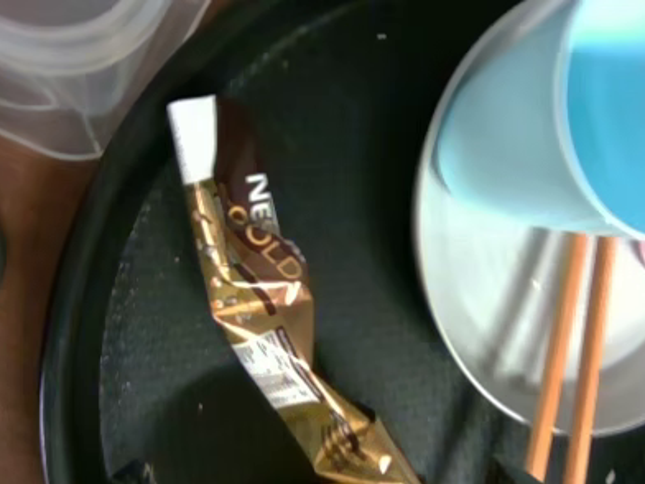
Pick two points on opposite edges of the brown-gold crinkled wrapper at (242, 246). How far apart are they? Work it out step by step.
True span ≈ 14.7 cm
Opposite edges: (174, 103), (357, 483)
Apparent span = sqrt((357 - 174)^2 + (483 - 103)^2) = 422 px
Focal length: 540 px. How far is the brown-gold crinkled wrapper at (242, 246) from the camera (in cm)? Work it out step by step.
Depth = focal length * true span / apparent span = 540 * 14.7 / 422 = 18.8 cm
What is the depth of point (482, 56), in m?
0.189
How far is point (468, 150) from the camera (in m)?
0.179
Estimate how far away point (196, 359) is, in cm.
19.6
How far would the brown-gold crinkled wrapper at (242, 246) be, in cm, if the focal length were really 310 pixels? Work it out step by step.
Depth = focal length * true span / apparent span = 310 * 14.7 / 422 = 10.8 cm
